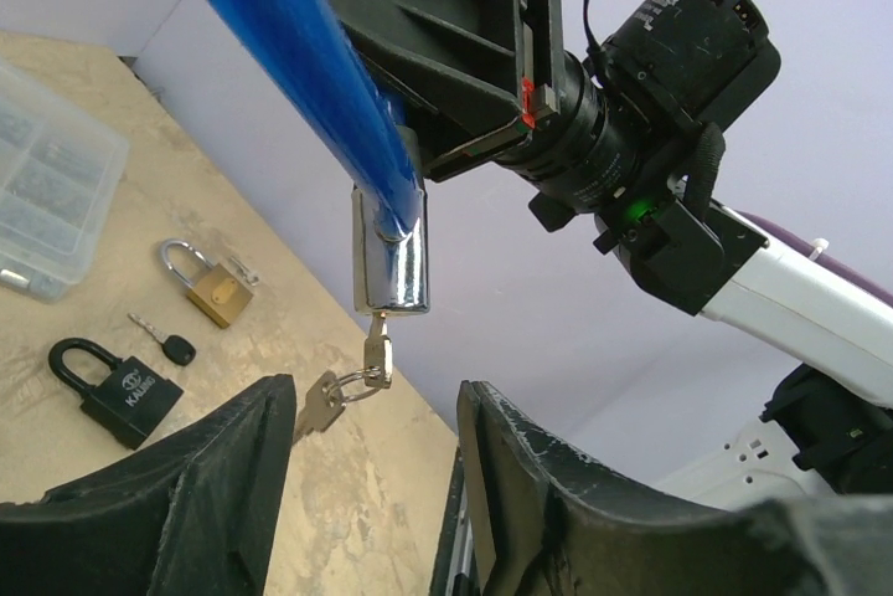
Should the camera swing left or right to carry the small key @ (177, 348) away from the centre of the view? Right.
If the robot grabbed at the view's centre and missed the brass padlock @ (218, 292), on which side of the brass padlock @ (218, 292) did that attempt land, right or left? Right.
